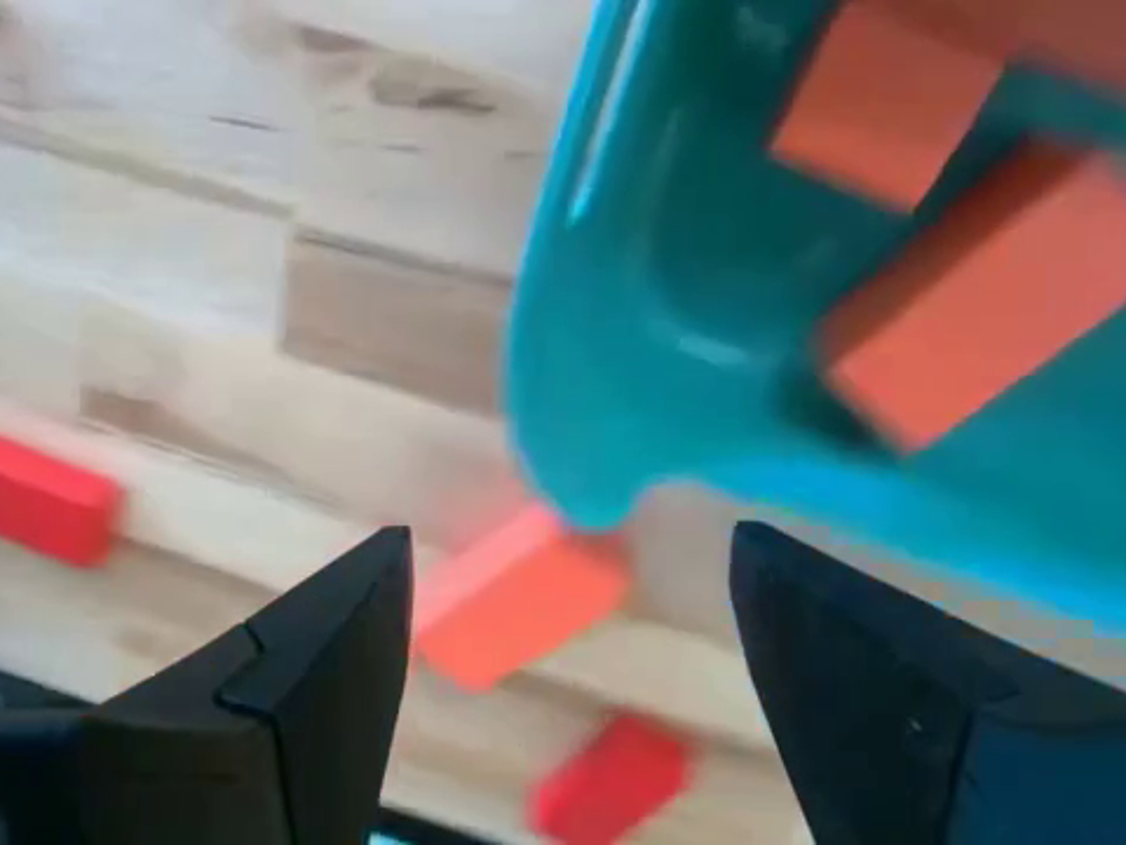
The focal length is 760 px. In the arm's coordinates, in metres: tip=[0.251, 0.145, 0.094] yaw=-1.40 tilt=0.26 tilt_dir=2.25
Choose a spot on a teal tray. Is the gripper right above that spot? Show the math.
Teal tray: pixel (697, 249)
Going straight down, the gripper lands at: (635, 326)
Offset right in the image ≈ 0.013 m
Offset up in the image ≈ 0.018 m
Image right, in the arm's axes = (cos(yaw), sin(yaw)) = (cos(-1.40), sin(-1.40)) = (0.170, -0.985)
Image up, in the arm's axes = (-sin(yaw), cos(yaw)) = (0.985, 0.170)
Move = offset right × image right + offset up × image up = 0.013 × (0.170, -0.985) + 0.018 × (0.985, 0.170) = (0.020, -0.010) m
Goal = tip + move = (0.251, 0.145) + (0.020, -0.010) = (0.271, 0.135) m
Distance to move = √(0.020² + (-0.010)²) = 0.022 m
Lined up (within 0.02 m)? 0.022 ≥ 0.02, so no
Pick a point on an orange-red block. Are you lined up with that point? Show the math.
Orange-red block: pixel (510, 597)
Going straight down, the gripper lands at: (635, 326)
Offset right in the image ≈ -0.026 m
Offset up in the image ≈ -0.075 m
Image right, in the arm's axes = (cos(yaw), sin(yaw)) = (cos(-1.40), sin(-1.40)) = (0.170, -0.985)
Image up, in the arm's axes = (-sin(yaw), cos(yaw)) = (0.985, 0.170)
Move = offset right × image right + offset up × image up = -0.026 × (0.170, -0.985) + (-0.075) × (0.985, 0.170) = (-0.078, 0.013) m
Goal = tip + move = (0.251, 0.145) + (-0.078, 0.013) = (0.173, 0.158) m
Distance to move = √((-0.078)² + 0.013²) = 0.079 m
Lined up (within 0.02 m)? 0.079 ≥ 0.02, so no
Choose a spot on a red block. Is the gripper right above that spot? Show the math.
Red block: pixel (5, 489)
Going straight down, the gripper lands at: (635, 326)
Offset right in the image ≈ -0.200 m
Offset up in the image ≈ -0.069 m
Image right, in the arm's axes = (cos(yaw), sin(yaw)) = (cos(-1.40), sin(-1.40)) = (0.170, -0.985)
Image up, in the arm's axes = (-sin(yaw), cos(yaw)) = (0.985, 0.170)
Move = offset right × image right + offset up × image up = -0.200 × (0.170, -0.985) + (-0.069) × (0.985, 0.170) = (-0.102, 0.185) m
Goal = tip + move = (0.251, 0.145) + (-0.102, 0.185) = (0.149, 0.330) m
Distance to move = √((-0.102)² + 0.185²) = 0.211 m
Lined up (within 0.02 m)? 0.211 ≥ 0.02, so no
